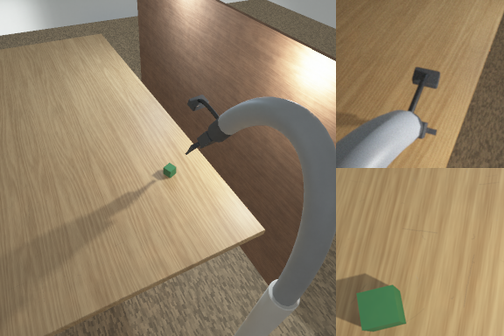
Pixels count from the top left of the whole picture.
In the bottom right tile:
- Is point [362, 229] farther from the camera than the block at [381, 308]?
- Yes.
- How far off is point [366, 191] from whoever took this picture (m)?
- 0.376 metres or so.
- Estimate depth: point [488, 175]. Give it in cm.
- Estimated at 36.1 centimetres.
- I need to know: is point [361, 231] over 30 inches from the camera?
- No.
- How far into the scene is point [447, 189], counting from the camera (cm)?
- 36.2 centimetres, roughly.
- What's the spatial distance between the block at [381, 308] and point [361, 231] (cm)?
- About 11.4 centimetres apart.
